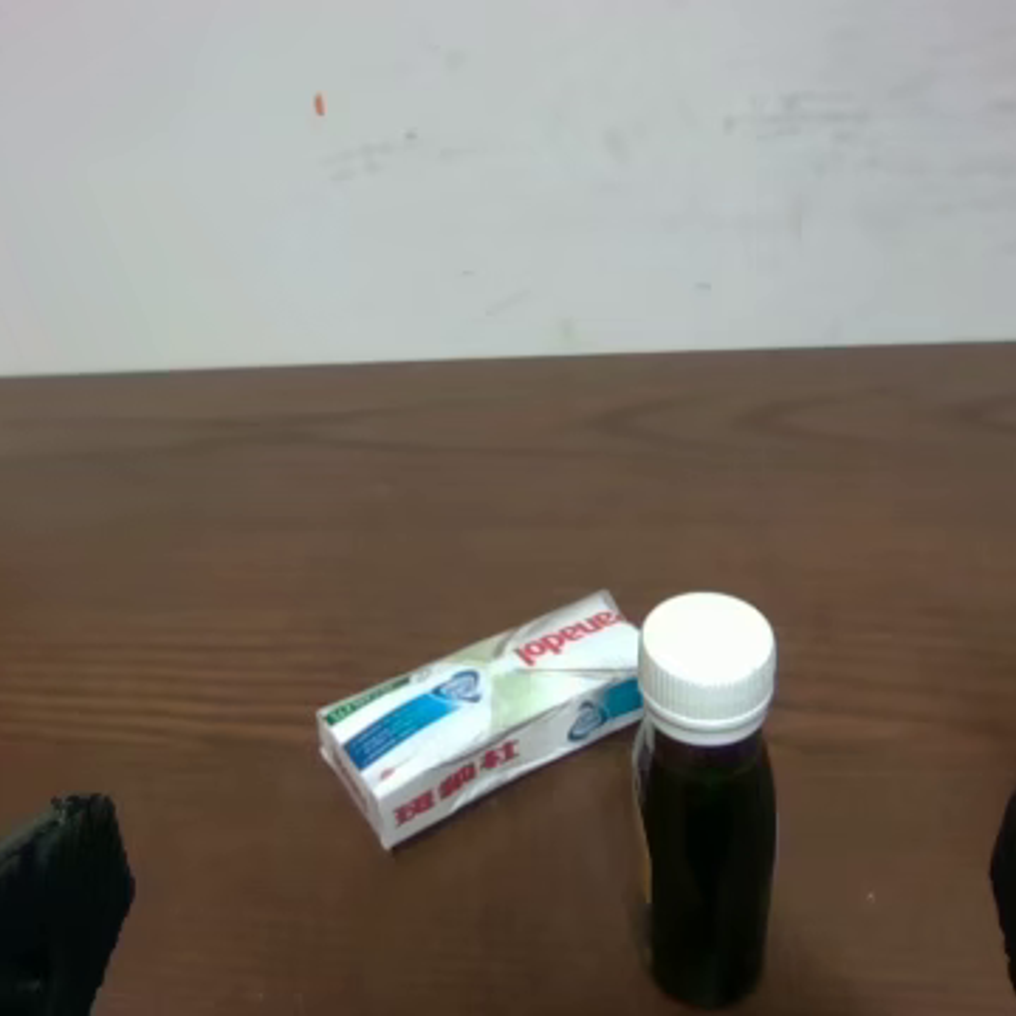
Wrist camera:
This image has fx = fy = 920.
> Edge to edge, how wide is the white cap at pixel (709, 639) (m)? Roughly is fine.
0.03 m.
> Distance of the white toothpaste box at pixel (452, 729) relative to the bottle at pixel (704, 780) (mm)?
110 mm.
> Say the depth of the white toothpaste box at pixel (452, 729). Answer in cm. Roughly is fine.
29 cm.
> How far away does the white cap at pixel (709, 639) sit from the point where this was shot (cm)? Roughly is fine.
20 cm.
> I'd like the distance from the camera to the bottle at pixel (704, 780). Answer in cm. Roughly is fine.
20 cm.
